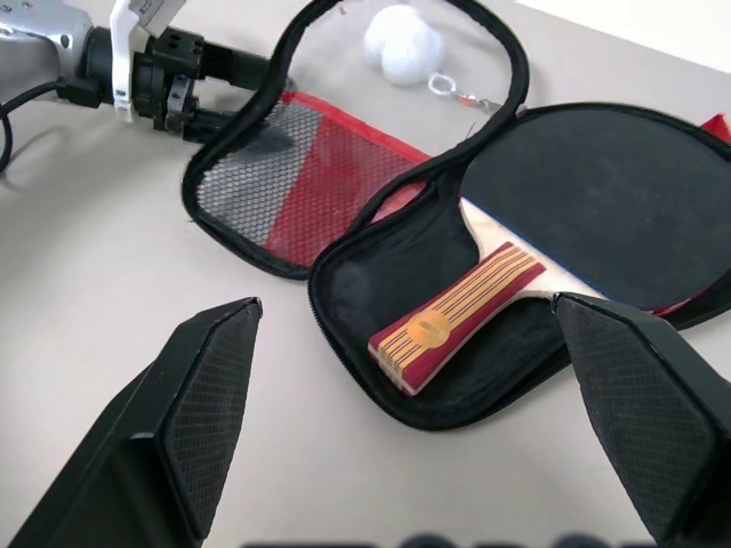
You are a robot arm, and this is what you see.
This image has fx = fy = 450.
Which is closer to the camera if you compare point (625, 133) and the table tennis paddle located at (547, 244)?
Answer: The table tennis paddle located at (547, 244) is nearer.
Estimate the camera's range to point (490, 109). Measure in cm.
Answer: 33.7 centimeters, roughly.
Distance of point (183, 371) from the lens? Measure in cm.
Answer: Depth: 6.8 centimeters.
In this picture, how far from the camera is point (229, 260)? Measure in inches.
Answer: The camera is 10.8 inches from point (229, 260).
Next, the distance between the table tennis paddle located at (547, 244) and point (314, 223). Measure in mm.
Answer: ~137 millimeters
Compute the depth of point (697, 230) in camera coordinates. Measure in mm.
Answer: Depth: 259 millimeters.
